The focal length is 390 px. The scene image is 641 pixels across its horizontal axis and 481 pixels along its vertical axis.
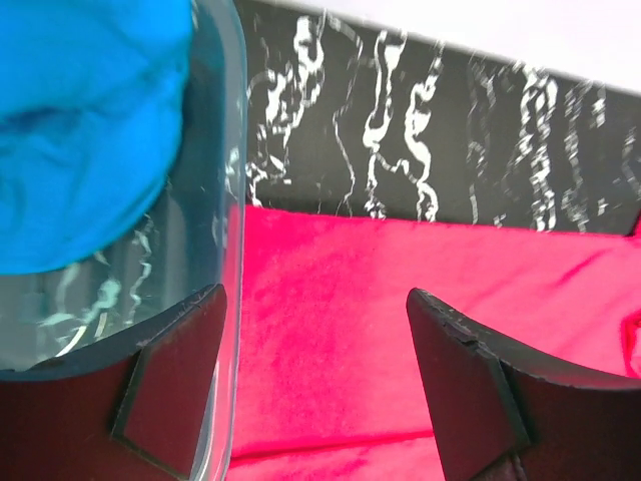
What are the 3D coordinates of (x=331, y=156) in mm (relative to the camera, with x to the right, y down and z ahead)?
(7, -72, 321)

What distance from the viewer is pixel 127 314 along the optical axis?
10.74 inches

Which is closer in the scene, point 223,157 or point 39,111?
point 39,111

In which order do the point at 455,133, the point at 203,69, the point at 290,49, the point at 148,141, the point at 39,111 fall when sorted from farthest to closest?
the point at 455,133, the point at 290,49, the point at 203,69, the point at 148,141, the point at 39,111

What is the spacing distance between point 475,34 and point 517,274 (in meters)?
0.228

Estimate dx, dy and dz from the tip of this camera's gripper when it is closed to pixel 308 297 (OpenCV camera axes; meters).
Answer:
(-0.008, 0.022, 0.159)

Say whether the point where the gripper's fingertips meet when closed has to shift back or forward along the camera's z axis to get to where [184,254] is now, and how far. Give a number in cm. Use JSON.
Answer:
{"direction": "forward", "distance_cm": 13.6}

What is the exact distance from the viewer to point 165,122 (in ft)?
0.907

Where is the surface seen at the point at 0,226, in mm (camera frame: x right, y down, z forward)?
(-199, -11, 239)

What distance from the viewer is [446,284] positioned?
0.343 metres

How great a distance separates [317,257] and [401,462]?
7.30 inches

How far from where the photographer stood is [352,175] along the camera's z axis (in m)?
0.325

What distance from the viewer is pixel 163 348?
8.9cm

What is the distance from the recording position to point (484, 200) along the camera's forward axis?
1.185 ft

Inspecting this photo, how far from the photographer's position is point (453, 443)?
0.325ft

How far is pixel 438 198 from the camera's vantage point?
1.140 feet

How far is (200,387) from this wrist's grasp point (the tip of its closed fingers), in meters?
0.053

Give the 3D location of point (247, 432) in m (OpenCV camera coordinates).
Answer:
(-0.055, 0.140, 0.290)

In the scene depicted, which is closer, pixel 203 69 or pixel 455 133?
pixel 203 69

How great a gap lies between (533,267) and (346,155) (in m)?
0.210

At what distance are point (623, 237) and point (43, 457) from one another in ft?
1.647

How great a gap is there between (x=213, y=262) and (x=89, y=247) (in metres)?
0.083

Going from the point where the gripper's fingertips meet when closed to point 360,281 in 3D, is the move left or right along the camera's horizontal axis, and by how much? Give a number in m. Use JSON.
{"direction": "right", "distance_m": 0.033}

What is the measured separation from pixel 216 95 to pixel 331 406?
0.844 ft

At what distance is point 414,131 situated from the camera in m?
0.344

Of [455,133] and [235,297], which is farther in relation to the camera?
[455,133]

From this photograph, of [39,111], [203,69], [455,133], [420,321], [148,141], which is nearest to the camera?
[420,321]
